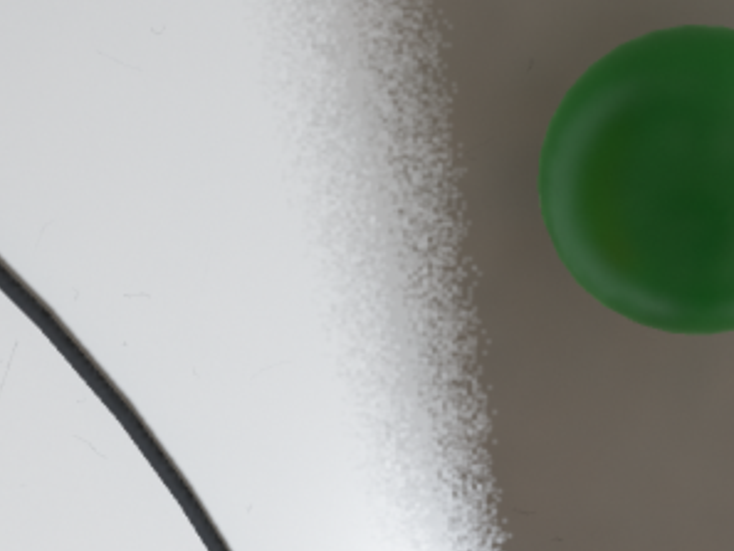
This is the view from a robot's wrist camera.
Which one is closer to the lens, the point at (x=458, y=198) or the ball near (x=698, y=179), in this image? the ball near (x=698, y=179)
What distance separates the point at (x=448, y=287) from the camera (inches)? around 10 inches
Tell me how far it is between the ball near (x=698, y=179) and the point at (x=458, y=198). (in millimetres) around 68 millimetres
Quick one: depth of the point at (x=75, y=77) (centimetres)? around 24 centimetres
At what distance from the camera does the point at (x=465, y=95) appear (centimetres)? around 24 centimetres
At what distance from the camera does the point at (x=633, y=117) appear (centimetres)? around 19 centimetres
